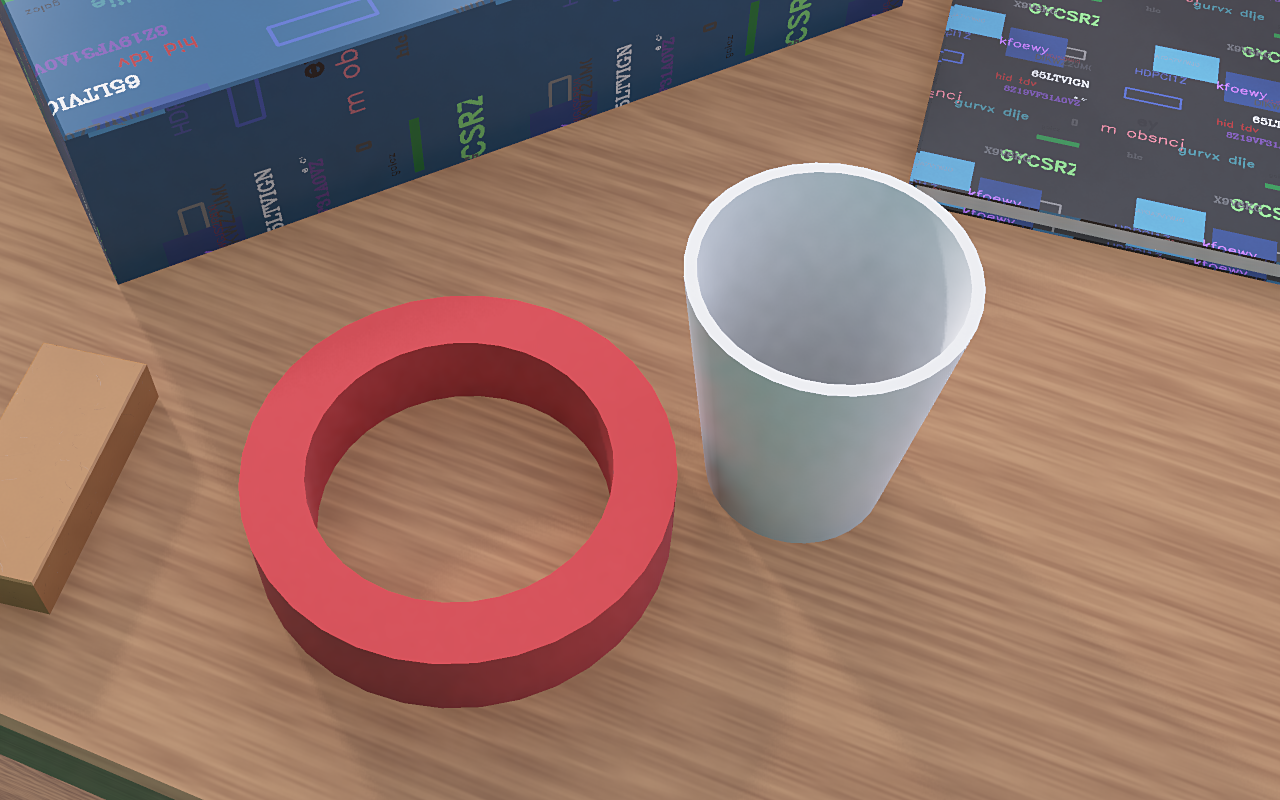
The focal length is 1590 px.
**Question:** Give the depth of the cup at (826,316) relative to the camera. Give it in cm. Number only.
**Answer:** 41.0

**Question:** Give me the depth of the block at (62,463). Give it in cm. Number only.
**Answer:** 39.8

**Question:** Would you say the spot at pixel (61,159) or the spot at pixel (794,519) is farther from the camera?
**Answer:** spot at pixel (61,159)

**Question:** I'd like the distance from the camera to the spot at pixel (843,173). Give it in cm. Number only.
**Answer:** 37.6

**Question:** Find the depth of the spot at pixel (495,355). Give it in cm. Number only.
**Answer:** 41.7

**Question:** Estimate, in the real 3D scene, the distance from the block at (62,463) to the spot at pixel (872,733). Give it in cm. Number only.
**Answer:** 21.1

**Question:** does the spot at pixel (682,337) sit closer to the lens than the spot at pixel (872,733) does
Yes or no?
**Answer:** No.

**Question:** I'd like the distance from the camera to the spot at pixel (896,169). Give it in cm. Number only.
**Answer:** 48.7

